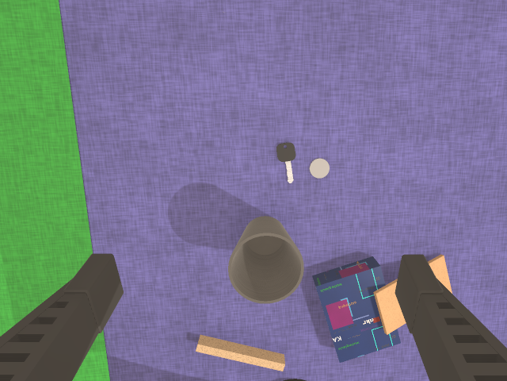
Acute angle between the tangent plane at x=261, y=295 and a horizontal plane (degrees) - 83°
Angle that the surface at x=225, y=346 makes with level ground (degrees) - 89°
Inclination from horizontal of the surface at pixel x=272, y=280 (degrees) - 83°
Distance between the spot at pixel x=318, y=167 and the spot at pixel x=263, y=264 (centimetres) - 13.9 cm
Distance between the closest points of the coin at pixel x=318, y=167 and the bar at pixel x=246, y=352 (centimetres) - 25.1 cm
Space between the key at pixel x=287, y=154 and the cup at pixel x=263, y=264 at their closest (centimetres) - 4.9 cm
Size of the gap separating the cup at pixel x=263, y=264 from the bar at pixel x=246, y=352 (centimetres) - 12.8 cm
